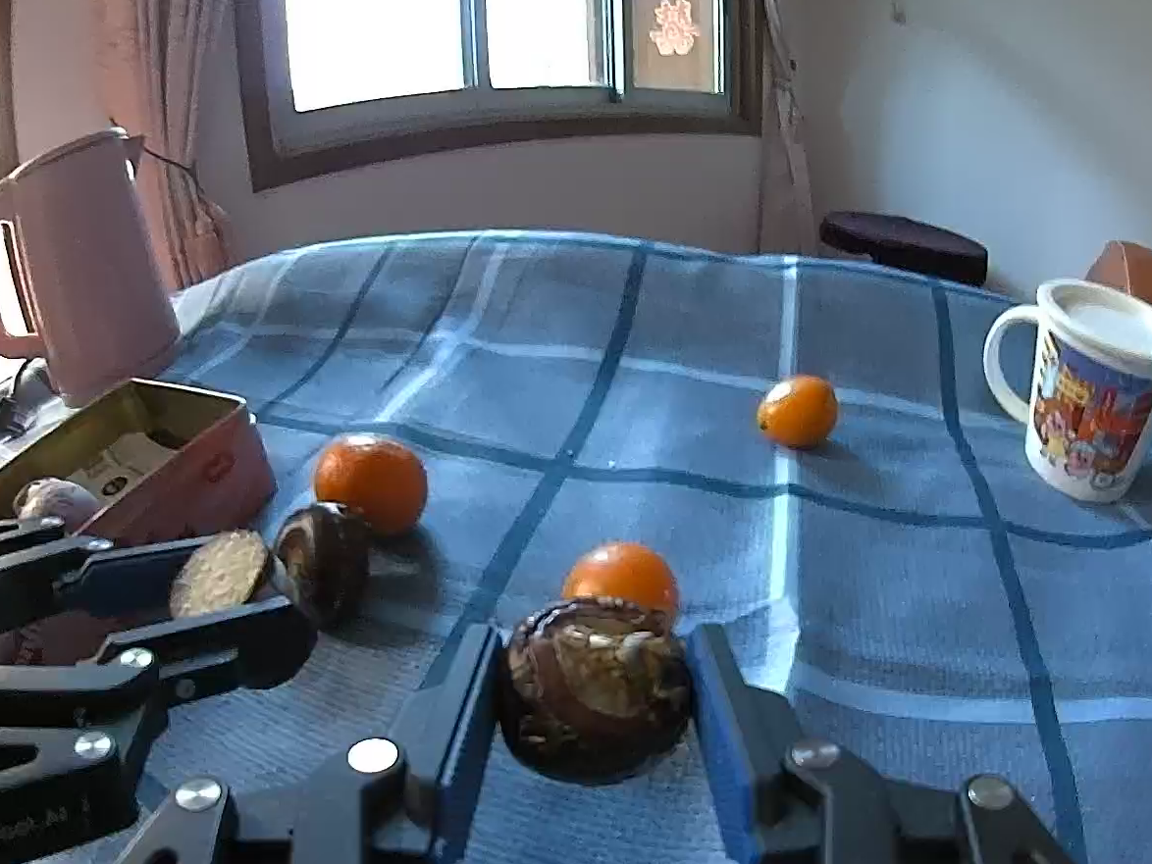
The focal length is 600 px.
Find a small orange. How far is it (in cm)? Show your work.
Position in the image: (797, 411)
Edges: (766, 394), (833, 428)
Apparent span = √((833 - 766)² + (428 - 394)²) = 75 px
True span ≈ 3.7 cm
Distance from the camera = focal length × true span / apparent span = 600 × 3.7 / 75 = 29.6 cm
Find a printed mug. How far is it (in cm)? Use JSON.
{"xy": [1094, 396], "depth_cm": 20.9}
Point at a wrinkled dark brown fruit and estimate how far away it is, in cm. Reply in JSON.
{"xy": [594, 700], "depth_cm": 10.1}
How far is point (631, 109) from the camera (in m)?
1.625
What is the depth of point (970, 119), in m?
1.604
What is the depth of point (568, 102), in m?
1.492
